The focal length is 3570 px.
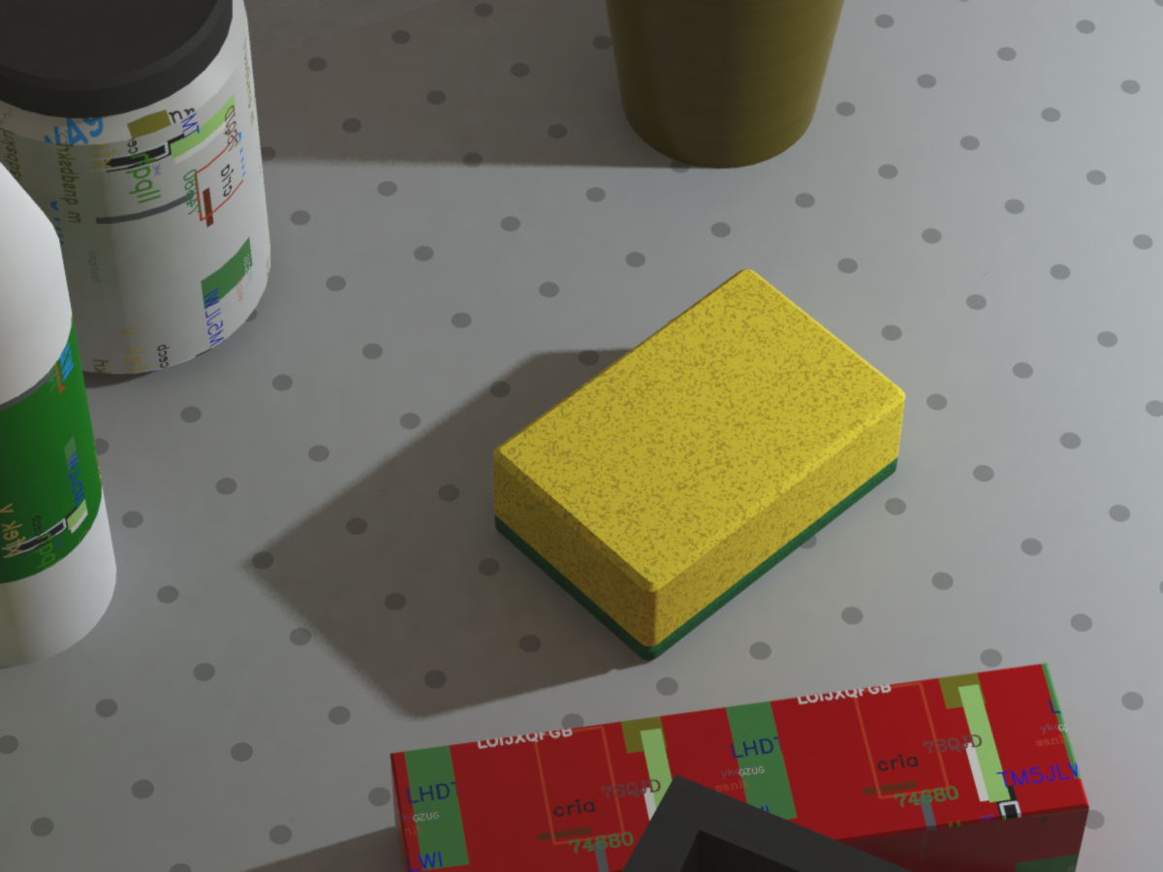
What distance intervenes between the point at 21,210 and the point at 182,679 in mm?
165

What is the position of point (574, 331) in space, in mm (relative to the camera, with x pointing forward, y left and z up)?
(1072, 2, 31)

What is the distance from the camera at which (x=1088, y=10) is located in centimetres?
115.4

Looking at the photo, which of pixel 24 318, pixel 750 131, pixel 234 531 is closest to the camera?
pixel 24 318

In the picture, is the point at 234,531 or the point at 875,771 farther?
the point at 234,531

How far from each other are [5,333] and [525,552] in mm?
190

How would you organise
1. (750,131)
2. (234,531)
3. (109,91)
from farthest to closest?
(750,131), (234,531), (109,91)

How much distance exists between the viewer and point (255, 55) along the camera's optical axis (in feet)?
7.773

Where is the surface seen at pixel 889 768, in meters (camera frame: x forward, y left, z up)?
(0.935, -0.081, -0.087)

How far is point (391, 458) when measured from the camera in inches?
41.05

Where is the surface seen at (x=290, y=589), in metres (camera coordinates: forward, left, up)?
(1.014, 0.083, -0.044)

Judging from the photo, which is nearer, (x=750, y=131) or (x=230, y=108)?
(x=230, y=108)

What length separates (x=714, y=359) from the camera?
40.10 inches

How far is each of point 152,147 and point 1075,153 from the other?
304 millimetres

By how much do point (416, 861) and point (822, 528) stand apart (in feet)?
0.580

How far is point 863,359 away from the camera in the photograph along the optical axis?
40.16 inches

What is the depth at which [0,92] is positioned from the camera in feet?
3.187

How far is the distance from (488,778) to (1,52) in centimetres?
23.7

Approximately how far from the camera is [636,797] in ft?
3.048

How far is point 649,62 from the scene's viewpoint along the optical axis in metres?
1.078

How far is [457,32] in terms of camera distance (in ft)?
3.763

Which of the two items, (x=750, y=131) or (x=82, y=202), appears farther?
(x=750, y=131)

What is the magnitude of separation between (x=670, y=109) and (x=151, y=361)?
0.581ft
